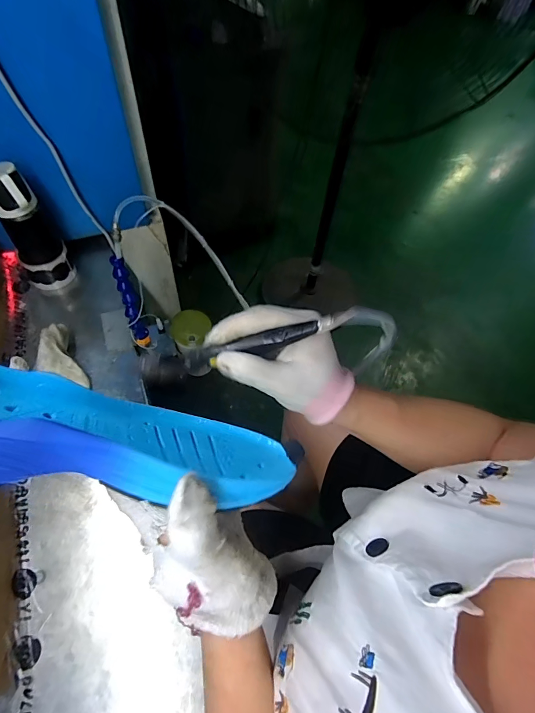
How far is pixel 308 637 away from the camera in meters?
0.238

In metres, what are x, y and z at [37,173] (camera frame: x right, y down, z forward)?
(-0.374, -0.295, 0.622)

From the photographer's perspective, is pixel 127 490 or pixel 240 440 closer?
pixel 127 490

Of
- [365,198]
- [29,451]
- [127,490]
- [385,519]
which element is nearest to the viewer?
[29,451]

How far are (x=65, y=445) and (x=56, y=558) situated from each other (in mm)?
364

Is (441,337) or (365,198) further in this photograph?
(365,198)

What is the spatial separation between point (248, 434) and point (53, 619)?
0.362m

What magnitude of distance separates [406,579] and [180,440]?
0.171 metres

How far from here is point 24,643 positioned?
0.394m

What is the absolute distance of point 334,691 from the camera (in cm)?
19.5

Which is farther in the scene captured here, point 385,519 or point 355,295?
point 355,295

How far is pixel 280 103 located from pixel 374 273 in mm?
857

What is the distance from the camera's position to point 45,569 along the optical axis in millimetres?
441

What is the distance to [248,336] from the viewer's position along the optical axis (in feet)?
0.895

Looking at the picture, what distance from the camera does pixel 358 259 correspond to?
177.5cm

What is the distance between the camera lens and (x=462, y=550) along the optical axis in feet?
0.776

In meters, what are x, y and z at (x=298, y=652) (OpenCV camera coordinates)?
(0.021, 0.197, 0.237)

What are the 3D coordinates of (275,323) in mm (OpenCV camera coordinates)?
(6, -23, 270)

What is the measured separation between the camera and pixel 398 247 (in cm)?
181.9

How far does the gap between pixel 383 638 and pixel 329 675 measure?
3.9 centimetres

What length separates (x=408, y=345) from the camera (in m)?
1.638

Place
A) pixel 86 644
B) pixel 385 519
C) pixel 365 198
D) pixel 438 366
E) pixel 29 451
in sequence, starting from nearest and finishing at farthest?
pixel 29 451 < pixel 385 519 < pixel 86 644 < pixel 438 366 < pixel 365 198

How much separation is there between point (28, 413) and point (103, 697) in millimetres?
373
